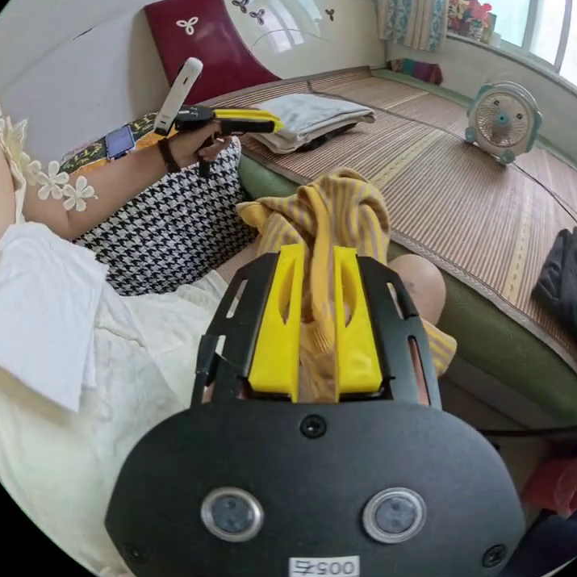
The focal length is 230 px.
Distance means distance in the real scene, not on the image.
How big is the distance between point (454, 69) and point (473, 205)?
5.316 ft

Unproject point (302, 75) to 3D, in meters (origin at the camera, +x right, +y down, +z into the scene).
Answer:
(0.031, -1.144, 0.883)

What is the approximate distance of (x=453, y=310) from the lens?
0.383 m

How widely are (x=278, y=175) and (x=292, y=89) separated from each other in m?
0.759

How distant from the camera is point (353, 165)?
557 mm

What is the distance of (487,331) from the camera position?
344 mm

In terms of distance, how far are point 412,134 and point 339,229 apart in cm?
69.2

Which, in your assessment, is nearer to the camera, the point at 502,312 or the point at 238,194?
the point at 502,312

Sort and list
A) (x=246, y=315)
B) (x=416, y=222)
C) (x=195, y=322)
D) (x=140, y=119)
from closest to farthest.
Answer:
1. (x=246, y=315)
2. (x=195, y=322)
3. (x=416, y=222)
4. (x=140, y=119)

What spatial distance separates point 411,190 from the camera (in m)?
0.498

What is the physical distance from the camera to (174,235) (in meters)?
0.615

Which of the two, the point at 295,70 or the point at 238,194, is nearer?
the point at 238,194

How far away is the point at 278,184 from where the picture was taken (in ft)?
1.901

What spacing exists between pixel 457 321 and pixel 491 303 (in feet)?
0.269

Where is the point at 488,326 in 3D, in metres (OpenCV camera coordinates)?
(0.396, 0.094, 0.342)

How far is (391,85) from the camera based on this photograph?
3.255ft

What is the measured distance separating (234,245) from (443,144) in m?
0.875

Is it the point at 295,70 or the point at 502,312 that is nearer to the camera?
the point at 502,312

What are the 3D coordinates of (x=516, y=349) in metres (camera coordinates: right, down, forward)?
(0.454, 0.149, 0.307)

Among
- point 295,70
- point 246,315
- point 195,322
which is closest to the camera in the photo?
point 246,315

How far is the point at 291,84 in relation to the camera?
0.869m

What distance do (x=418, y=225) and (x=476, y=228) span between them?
0.166 meters

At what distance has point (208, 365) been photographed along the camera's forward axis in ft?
0.233
